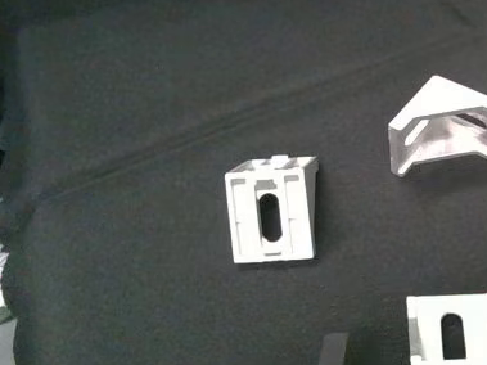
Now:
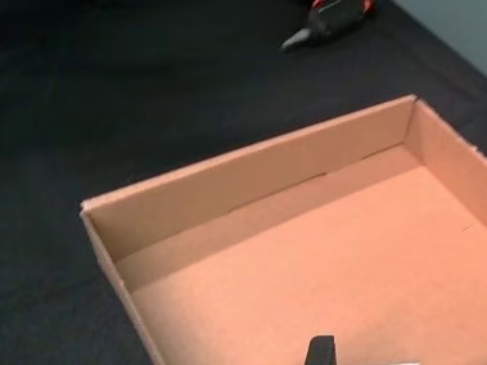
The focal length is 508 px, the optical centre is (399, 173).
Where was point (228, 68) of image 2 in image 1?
out of view
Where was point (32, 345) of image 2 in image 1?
[470, 70]
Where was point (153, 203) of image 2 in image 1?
out of view
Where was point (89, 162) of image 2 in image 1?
out of view
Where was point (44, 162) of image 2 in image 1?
out of view
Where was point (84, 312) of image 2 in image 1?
out of view
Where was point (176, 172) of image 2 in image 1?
out of view
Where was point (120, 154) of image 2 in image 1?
out of view
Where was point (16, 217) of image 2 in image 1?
out of view
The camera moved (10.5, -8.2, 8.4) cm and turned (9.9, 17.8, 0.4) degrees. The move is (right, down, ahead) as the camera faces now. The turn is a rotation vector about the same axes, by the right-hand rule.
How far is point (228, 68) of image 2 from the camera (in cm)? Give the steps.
In image 1: out of view, so can't triangulate
Depth ≈ 37.7 cm
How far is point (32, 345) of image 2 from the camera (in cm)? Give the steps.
In image 1: (470, 70)
Lens distortion: too large to triangulate
Depth ≈ 21.4 cm
